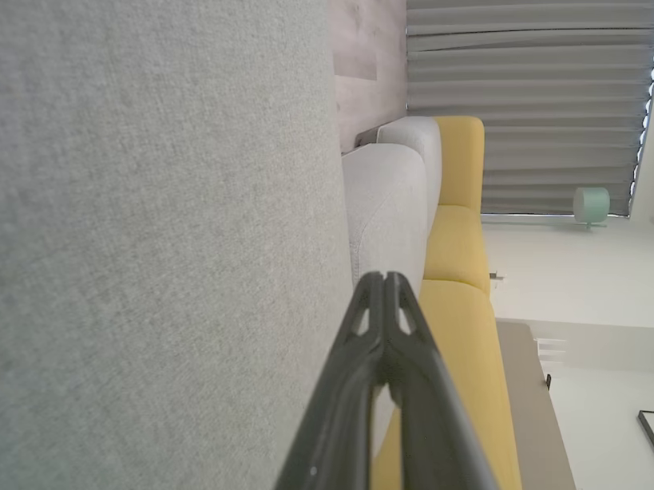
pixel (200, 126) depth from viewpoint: 0.17 m
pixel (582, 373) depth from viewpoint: 1.82 m
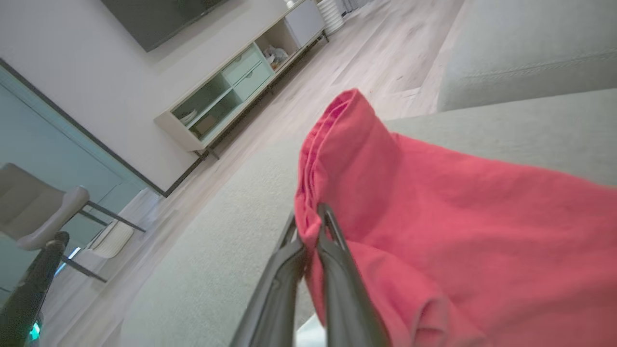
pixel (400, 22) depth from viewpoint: 1.79 m
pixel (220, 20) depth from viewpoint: 2.13 m
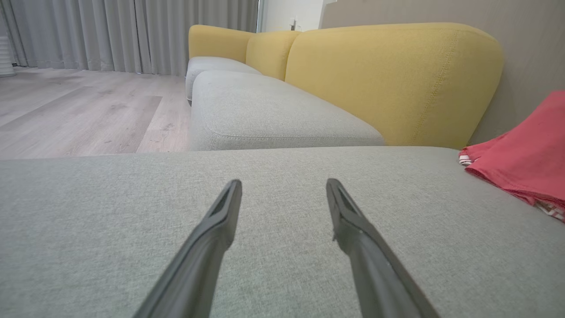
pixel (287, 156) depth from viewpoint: 0.32 m
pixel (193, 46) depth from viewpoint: 2.28 m
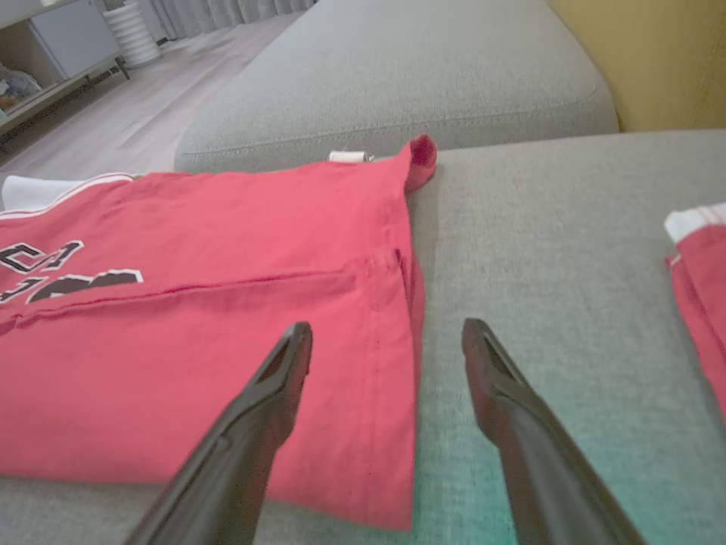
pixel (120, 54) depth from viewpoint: 2.50 m
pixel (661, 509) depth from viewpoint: 0.09 m
